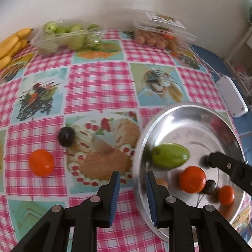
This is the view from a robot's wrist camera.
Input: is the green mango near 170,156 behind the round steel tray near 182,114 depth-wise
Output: no
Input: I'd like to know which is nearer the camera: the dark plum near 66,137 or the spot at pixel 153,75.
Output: the dark plum near 66,137
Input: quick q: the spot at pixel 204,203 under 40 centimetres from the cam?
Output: yes
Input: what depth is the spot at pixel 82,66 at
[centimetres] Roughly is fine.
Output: 24 centimetres
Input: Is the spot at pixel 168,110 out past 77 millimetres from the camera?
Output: yes
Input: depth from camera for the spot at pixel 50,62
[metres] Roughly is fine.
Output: 0.24 metres
